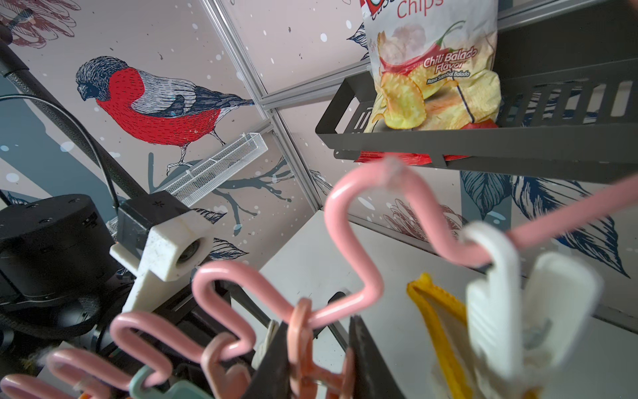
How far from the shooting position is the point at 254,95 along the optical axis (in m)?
0.71

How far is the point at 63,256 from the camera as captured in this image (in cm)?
16.1

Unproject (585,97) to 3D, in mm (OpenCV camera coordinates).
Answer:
(243, -85, 204)

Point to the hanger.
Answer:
[221, 268]

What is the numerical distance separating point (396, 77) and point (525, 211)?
0.35m

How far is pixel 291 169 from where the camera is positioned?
857 mm

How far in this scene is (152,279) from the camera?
0.462 ft

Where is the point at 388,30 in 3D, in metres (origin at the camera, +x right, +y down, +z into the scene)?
(0.072, -0.163, 0.235)

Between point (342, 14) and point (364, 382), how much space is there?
0.50 meters

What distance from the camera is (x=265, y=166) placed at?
79.4 centimetres

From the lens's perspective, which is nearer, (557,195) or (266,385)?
(266,385)

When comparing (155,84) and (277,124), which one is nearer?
(155,84)

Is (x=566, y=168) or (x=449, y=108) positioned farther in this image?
(x=449, y=108)

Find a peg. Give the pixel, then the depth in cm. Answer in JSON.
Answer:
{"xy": [303, 332], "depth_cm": 7.9}

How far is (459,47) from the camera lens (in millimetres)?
211

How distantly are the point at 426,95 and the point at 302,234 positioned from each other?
2.101ft

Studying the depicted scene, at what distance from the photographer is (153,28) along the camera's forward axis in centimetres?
55.4

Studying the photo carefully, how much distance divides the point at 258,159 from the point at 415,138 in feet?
2.04

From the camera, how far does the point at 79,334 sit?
0.575 feet
